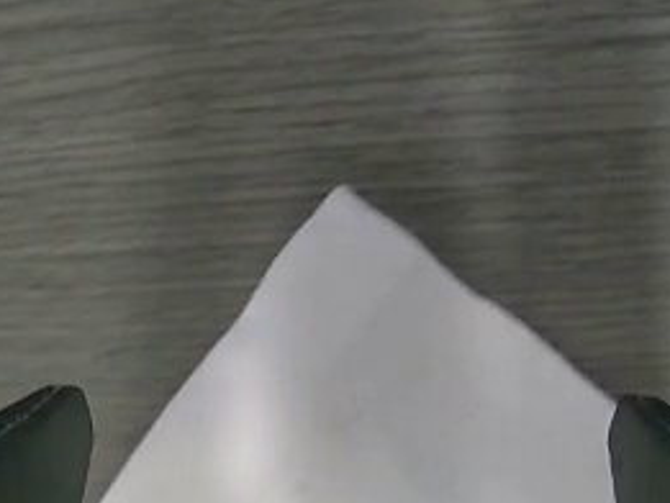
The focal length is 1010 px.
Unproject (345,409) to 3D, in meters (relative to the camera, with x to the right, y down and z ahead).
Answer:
(0.002, 0.029, 0.184)

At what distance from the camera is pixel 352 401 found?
18.4 cm

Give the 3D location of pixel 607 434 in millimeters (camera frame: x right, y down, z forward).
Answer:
(48, 32, 175)

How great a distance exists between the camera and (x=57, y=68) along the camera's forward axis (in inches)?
7.66

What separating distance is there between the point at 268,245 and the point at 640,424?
0.079 metres

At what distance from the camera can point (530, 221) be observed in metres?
0.178

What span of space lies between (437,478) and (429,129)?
0.063m

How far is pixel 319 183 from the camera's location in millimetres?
185

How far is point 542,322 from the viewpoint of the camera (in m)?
0.177

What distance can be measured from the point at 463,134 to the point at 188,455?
79 millimetres

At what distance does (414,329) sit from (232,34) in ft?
0.209

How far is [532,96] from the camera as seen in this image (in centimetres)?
17.7

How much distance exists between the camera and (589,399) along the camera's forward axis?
175mm

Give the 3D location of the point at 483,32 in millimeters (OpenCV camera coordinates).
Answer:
(26, -39, 179)

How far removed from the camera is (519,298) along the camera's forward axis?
17.8cm

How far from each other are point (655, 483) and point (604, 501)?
50 mm

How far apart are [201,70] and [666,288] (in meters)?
0.093

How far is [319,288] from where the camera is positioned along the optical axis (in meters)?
0.184
